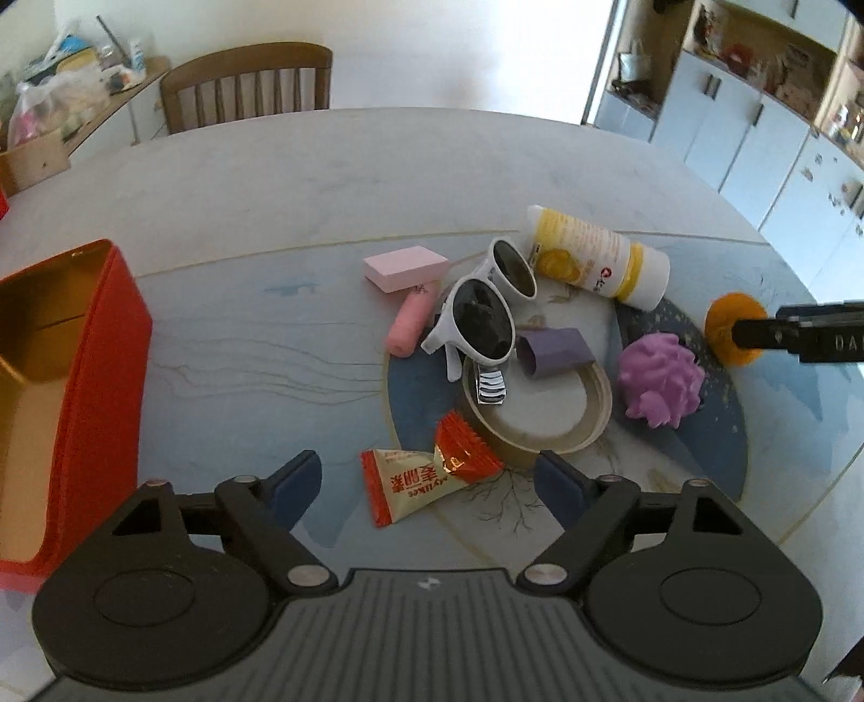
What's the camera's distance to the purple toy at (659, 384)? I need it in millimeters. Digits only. 178
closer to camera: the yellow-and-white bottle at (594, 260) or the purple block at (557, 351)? purple block
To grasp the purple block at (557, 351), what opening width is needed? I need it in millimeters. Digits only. 23
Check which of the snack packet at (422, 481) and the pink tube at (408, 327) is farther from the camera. pink tube
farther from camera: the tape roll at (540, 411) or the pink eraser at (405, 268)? pink eraser
